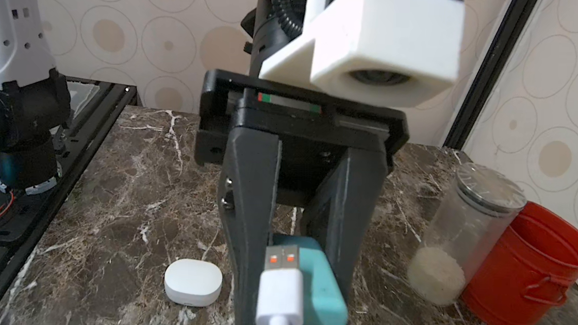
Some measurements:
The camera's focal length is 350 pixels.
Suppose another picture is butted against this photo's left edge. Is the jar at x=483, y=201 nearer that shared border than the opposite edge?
no
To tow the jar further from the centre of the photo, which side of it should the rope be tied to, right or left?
right
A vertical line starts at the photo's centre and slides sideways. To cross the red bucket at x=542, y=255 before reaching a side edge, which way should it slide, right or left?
right
